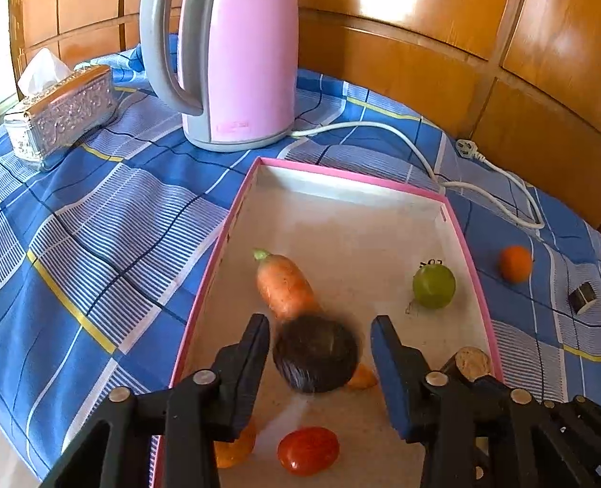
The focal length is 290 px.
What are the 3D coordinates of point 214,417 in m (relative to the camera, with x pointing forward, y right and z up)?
(0.065, -0.023, -0.046)

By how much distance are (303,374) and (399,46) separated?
44.7cm

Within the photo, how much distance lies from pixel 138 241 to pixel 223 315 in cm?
10.2

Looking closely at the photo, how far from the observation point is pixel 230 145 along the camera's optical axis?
30.1cm

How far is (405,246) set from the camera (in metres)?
0.241

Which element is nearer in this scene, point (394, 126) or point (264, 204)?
point (264, 204)

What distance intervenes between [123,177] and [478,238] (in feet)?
1.247

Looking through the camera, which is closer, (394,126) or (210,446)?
(210,446)

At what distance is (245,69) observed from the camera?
0.246 m

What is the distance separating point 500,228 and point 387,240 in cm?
15.1

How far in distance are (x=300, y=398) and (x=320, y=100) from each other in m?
0.427

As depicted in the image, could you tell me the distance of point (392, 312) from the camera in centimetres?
19.6

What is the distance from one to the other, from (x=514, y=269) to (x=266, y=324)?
242mm

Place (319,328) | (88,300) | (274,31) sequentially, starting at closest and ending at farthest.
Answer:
(319,328)
(88,300)
(274,31)

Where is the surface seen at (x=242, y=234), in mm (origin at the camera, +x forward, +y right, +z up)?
(215, -44, 7)

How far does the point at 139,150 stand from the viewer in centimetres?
30.3

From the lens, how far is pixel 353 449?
131 millimetres

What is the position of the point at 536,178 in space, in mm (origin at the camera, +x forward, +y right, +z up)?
(381, 414, 117)

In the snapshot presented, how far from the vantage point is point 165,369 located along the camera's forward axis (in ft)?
0.491

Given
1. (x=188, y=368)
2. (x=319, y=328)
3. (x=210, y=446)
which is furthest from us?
(x=188, y=368)

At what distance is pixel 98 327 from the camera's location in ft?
0.506

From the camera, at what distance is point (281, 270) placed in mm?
171

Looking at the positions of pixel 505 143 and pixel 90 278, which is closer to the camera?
pixel 90 278
